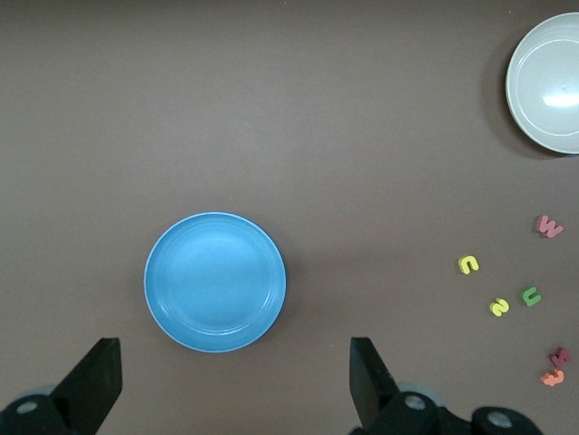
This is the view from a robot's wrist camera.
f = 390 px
Query: Can you see if the blue plate at pixel (215, 281) is left of the fingertips?
Result: yes
Query: How far must the jaws travel forward to reach the level of the blue plate at pixel (215, 281)? No need to be exact.
Result: 391mm
